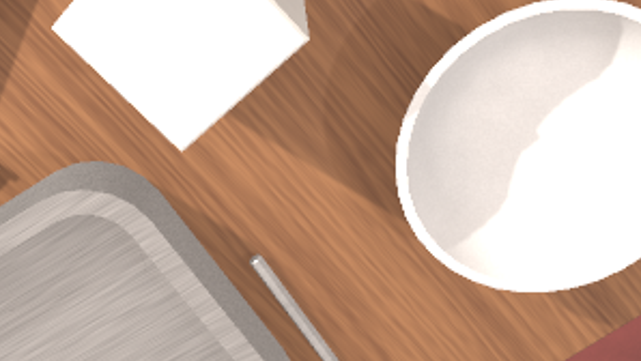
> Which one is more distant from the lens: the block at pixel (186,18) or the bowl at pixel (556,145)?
The bowl.
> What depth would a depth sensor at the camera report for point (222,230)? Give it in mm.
275 mm.
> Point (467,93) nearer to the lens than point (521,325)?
Yes.
